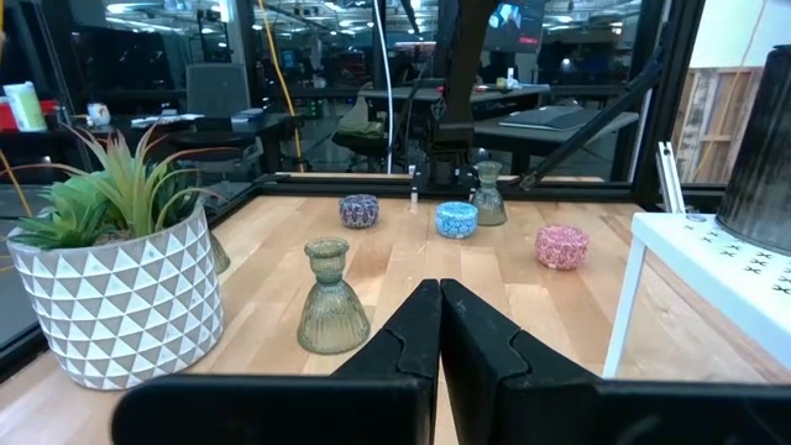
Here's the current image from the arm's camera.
Distance-wise, which is closer to the fingertips: the potted plant or the pink holder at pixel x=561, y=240?
=> potted plant
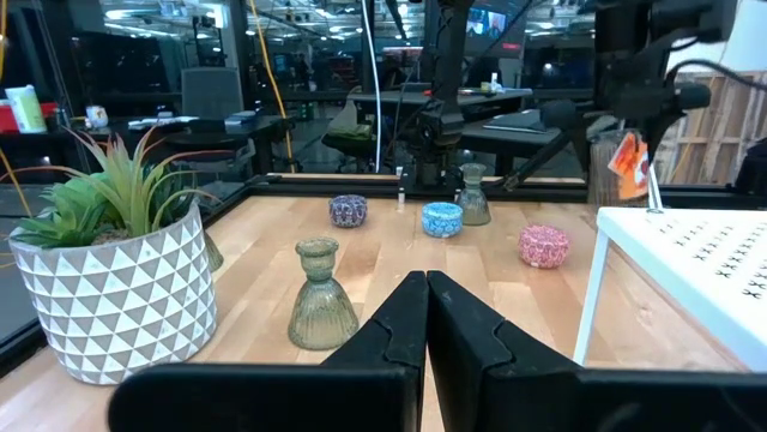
Distance-wise, which is closer to the fingertips: the potted plant at pixel x=110, y=256 or the pink holder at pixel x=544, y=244?
=> potted plant
